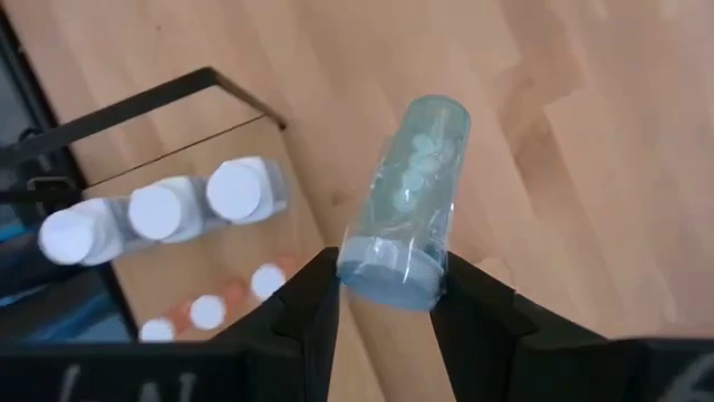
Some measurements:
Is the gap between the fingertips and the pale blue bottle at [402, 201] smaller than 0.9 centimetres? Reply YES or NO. NO
